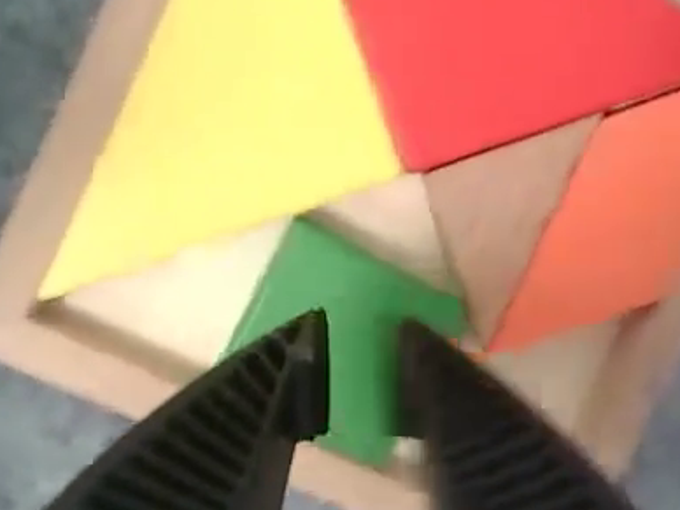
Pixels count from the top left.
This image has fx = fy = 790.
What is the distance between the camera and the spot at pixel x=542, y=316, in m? Estimated at 0.143 m.
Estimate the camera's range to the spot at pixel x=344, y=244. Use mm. Approximately 143 mm.
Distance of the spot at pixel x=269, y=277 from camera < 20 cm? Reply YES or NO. YES
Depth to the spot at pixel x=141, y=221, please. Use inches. That's 5.6 in.
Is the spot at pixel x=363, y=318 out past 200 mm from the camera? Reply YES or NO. NO
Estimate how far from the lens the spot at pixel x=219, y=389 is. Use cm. Estimated at 10.7 cm.
